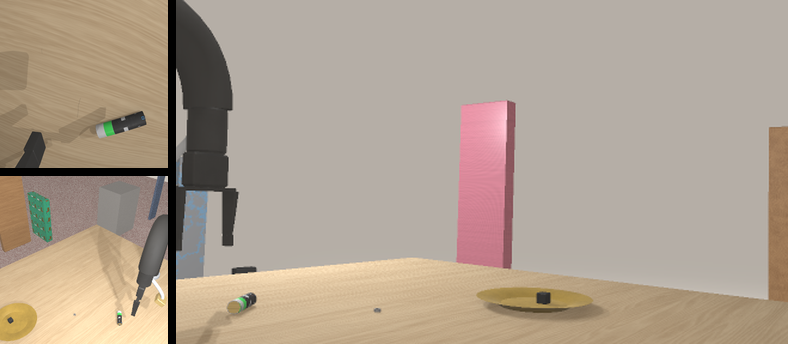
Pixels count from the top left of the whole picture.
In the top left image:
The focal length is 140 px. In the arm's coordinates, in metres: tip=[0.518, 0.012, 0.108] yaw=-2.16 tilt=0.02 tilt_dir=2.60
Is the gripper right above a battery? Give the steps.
Battery: pixel (120, 125)
Going straight down, the gripper lands at: (104, 84)
Offset right in the image ≈ 0.024 m
Offset up in the image ≈ -0.051 m
Image right, in the arm's axes = (cos(yaw), sin(yaw)) = (cos(-2.16), sin(-2.16)) = (-0.556, -0.831)
Image up, in the arm's axes = (-sin(yaw), cos(yaw)) = (0.831, -0.556)
Move = offset right × image right + offset up × image up = 0.024 × (-0.556, -0.831) + (-0.051) × (0.831, -0.556) = (-0.056, 0.008) m
Target = tip + move = (0.518, 0.012) + (-0.056, 0.008) = (0.462, 0.020) m
Length of the move = √((-0.056)² + 0.008²) = 0.057 m
Lined up (within 0.02 m)? 0.057 ≥ 0.02, so no
